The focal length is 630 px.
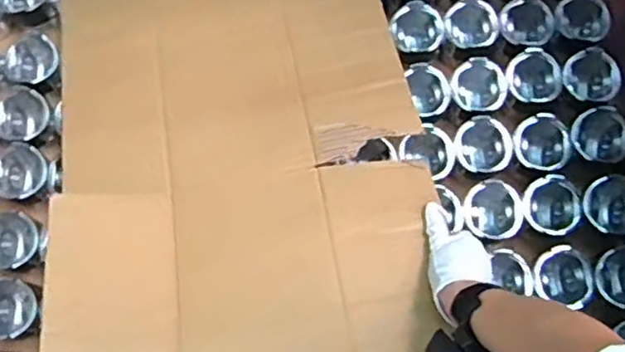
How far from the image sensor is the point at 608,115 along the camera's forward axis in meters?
0.900

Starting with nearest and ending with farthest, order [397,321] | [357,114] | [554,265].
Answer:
[397,321] < [357,114] < [554,265]

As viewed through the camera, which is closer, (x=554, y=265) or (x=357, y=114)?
(x=357, y=114)

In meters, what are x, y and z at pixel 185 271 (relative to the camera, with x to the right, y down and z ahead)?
(-0.151, 0.114, 0.750)

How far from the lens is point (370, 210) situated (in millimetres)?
757

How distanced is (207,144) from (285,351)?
0.297 metres

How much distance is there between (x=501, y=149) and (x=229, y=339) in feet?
1.554

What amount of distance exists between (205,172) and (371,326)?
0.295 m

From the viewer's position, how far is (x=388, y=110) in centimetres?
81.6

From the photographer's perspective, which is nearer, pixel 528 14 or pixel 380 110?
pixel 380 110

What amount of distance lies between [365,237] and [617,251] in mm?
381

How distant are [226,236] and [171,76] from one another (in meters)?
0.259

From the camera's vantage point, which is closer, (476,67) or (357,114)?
(357,114)

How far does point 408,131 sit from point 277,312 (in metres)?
0.282

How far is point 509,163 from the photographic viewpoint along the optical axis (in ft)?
3.018

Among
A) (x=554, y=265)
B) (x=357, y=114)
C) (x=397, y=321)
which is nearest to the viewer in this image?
(x=397, y=321)

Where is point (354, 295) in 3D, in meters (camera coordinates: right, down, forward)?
(0.047, 0.135, 0.711)

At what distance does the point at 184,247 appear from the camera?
768 mm

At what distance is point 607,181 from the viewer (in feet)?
2.896

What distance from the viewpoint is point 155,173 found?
82.8 centimetres

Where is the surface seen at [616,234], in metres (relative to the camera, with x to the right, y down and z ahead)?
(0.414, 0.080, 0.862)

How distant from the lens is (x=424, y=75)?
0.948 meters

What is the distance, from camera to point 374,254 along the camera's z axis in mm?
730
